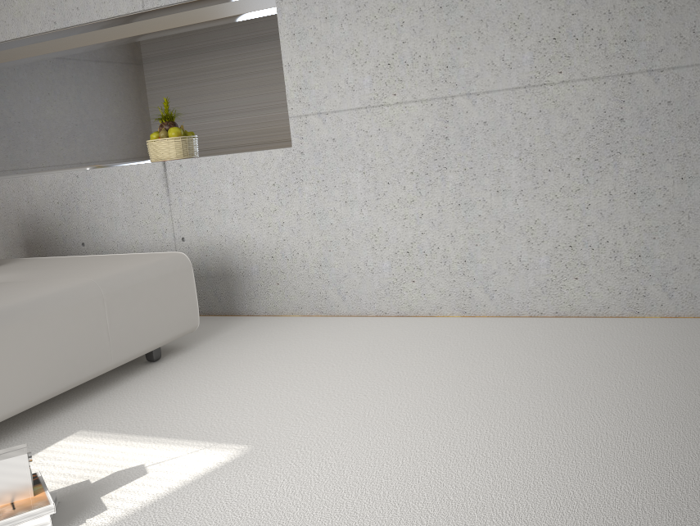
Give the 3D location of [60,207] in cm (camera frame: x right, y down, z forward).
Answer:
(-202, -39, 504)

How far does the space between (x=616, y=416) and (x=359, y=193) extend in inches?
79.9

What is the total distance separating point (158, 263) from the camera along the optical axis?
3689 mm

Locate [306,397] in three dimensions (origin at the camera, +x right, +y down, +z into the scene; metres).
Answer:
(-0.18, 0.54, 2.98)

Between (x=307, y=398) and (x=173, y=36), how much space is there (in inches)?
292

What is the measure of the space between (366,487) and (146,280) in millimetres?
1822

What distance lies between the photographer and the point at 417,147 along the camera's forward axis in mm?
3896

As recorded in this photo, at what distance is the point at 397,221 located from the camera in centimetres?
403

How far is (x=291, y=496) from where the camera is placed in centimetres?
217

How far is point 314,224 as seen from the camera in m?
4.25

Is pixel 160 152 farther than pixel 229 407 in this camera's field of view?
Yes

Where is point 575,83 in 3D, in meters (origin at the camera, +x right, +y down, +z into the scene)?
(1.11, -0.88, 3.50)

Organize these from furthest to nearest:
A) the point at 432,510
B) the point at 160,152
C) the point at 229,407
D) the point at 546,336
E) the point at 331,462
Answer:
the point at 160,152 → the point at 546,336 → the point at 229,407 → the point at 331,462 → the point at 432,510

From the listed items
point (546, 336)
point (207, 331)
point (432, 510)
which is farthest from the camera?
point (207, 331)

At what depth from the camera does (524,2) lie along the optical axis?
3.52m

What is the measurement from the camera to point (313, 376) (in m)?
3.24

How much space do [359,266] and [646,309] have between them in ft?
5.05

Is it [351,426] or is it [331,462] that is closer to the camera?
[331,462]

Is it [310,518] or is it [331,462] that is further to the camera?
[331,462]

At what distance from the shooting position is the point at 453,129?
3.80 meters

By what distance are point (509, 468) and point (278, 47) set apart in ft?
23.9

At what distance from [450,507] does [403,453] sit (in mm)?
380

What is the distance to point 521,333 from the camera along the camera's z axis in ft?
11.7
